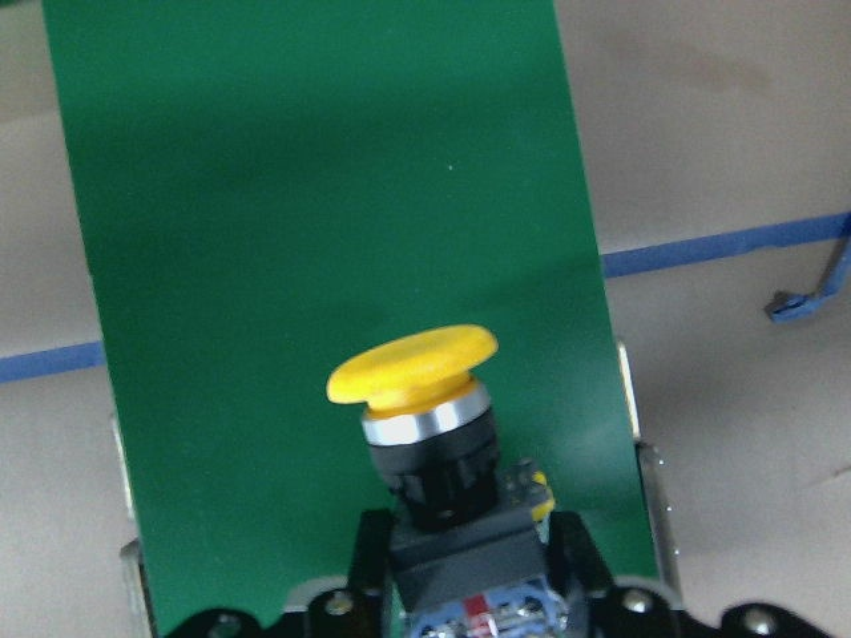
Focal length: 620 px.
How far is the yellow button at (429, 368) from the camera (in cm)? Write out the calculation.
True span ≈ 4.1 cm
Edge pixels: (333, 401), (496, 346)
Span in pixels = sqrt((496 - 333)^2 + (401 - 346)^2) = 172 px
Depth = focal length * true span / span in pixels = 620 * 4.1 / 172 = 14.8 cm
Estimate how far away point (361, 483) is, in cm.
18.0
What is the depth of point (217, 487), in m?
0.179
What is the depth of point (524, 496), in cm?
14.4
